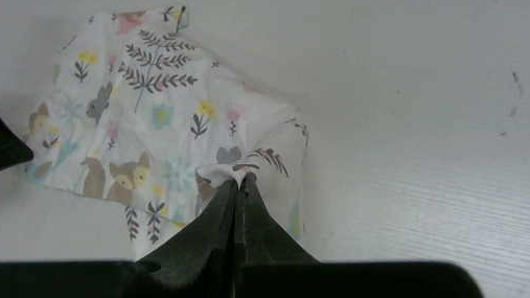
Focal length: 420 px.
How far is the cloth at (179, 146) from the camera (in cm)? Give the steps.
Real size ≈ 18.8 cm
Endpoints: (126, 223), (232, 71)
Apparent size = √((232 − 126)² + (223 − 71)²) = 185 px
Depth = focal length × real size / apparent size = 420 × 18.8 / 185 = 42.7 cm
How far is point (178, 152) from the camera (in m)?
0.418
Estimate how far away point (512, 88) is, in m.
0.348
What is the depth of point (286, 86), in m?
0.416
